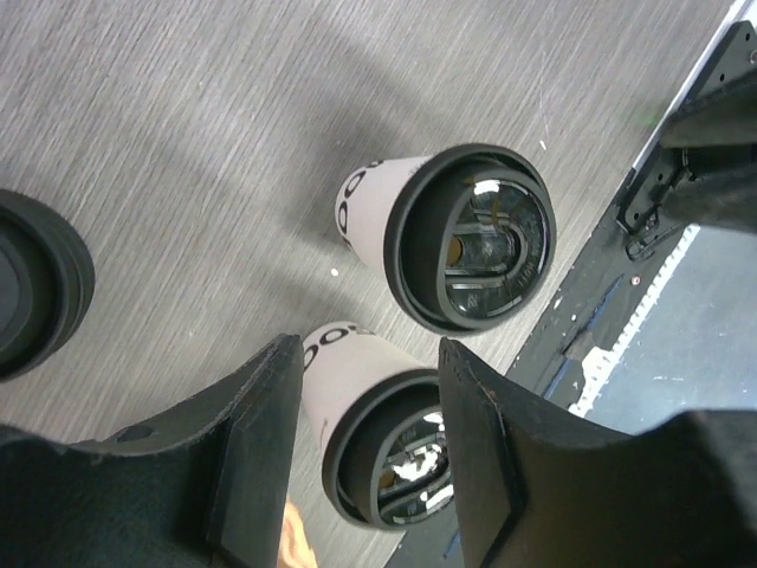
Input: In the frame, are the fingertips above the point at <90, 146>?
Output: No.
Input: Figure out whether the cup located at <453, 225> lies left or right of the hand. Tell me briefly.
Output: I'm going with right.
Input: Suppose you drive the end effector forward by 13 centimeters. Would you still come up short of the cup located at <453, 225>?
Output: no
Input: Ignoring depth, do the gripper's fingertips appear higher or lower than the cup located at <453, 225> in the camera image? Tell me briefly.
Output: The gripper's fingertips are lower in the camera image.
